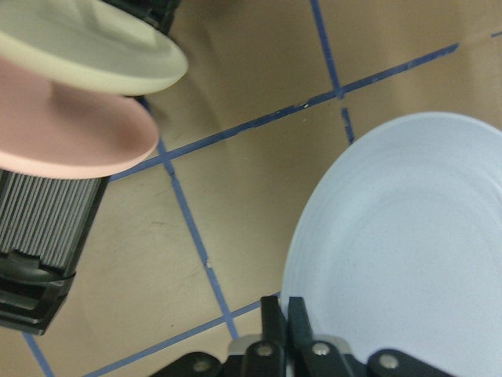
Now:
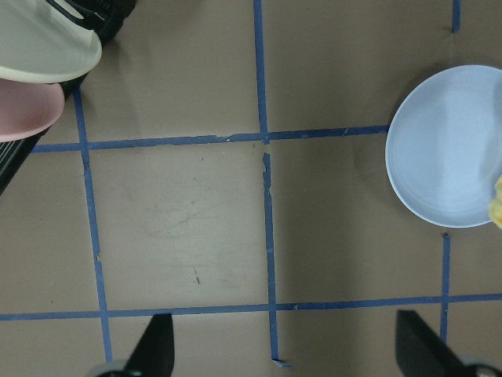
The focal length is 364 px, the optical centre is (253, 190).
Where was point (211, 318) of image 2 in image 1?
hidden
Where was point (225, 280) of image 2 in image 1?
hidden
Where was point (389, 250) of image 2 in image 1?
hidden
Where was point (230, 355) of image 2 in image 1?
hidden
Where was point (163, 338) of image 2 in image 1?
on the gripper
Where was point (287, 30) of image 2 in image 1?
out of view
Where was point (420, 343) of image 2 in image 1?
on the gripper
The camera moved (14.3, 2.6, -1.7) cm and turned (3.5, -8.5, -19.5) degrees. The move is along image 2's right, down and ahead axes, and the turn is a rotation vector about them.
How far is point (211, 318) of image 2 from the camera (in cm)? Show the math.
Match in image 1: hidden, so can't triangulate
Depth ≈ 52.0 cm
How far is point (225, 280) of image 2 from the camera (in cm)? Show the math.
Match in image 1: hidden, so can't triangulate
Depth ≈ 51.1 cm
